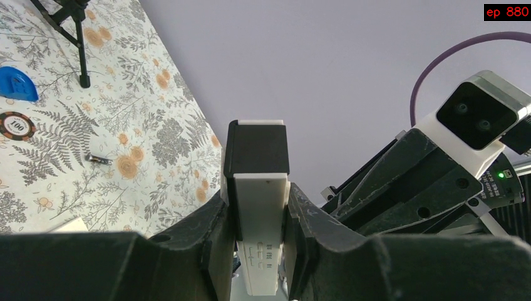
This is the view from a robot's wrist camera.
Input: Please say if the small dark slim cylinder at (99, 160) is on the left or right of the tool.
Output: Left
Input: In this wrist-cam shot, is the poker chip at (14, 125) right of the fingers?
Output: No
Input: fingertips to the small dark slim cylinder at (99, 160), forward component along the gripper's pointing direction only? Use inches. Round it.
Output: 7 inches
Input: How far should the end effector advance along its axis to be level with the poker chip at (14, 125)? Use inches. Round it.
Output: 7 inches
